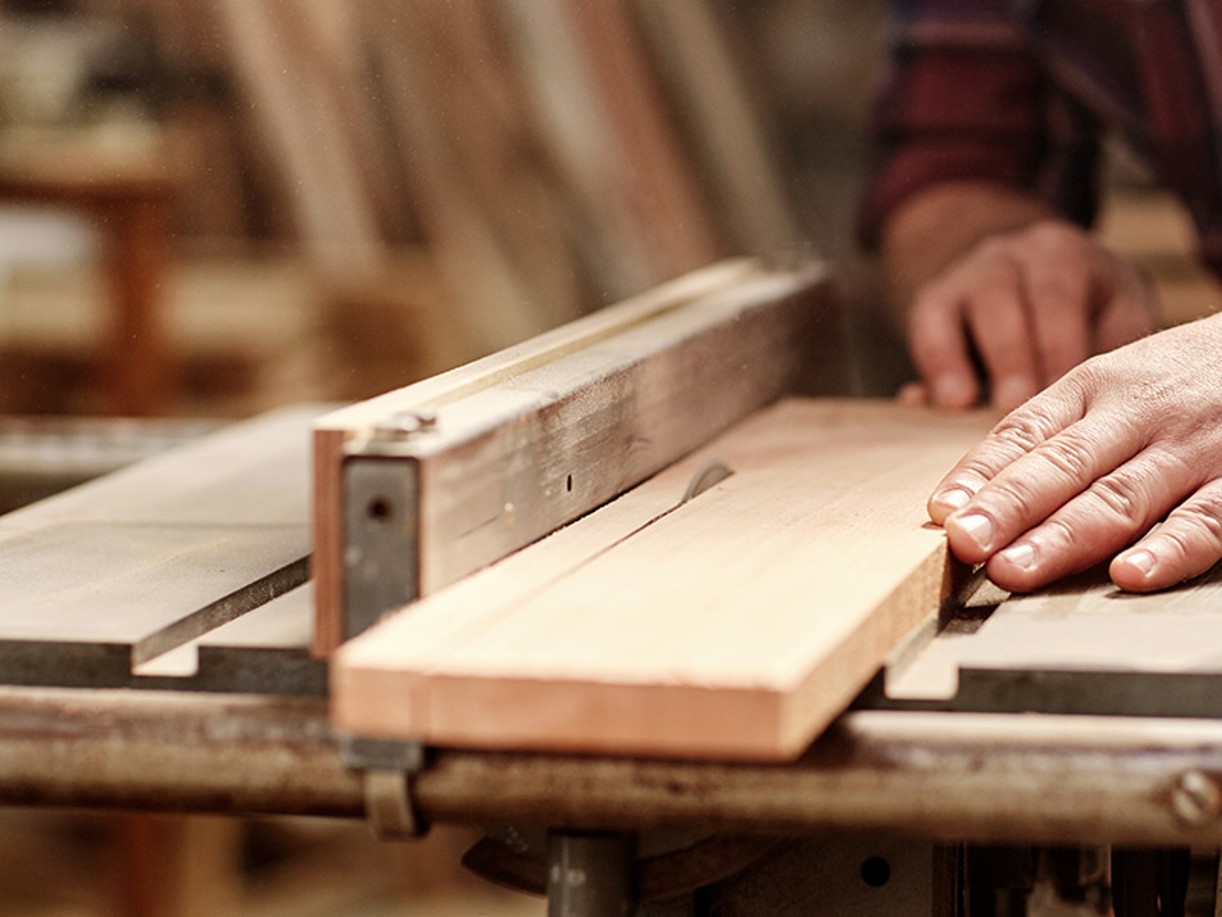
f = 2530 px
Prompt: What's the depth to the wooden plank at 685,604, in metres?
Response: 0.932 m

